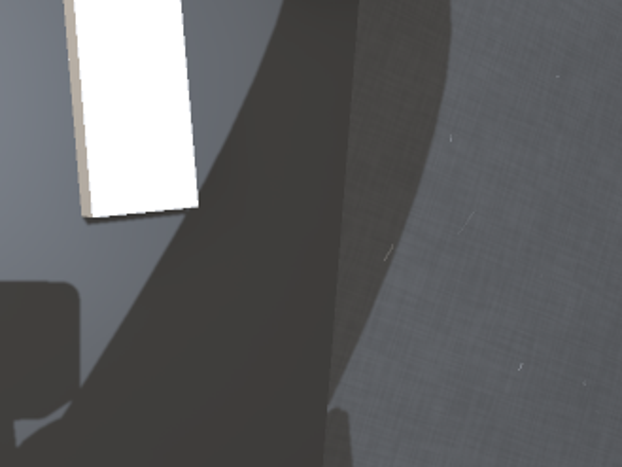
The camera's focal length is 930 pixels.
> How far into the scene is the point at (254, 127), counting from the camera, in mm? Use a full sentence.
From where the picture was taken, the point at (254, 127) is about 406 mm away.
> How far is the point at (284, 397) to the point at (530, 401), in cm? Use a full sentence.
Going straight from the point at (284, 397) to the point at (530, 401) covers 13.0 cm.
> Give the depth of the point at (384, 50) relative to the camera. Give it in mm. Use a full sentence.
The point at (384, 50) lies at roughly 428 mm from the camera.
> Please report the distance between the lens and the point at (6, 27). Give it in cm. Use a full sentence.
The distance from the camera to the point at (6, 27) is 36.8 cm.
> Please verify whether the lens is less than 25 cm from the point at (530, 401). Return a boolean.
false
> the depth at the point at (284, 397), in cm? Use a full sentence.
The distance from the camera to the point at (284, 397) is 41.7 cm.
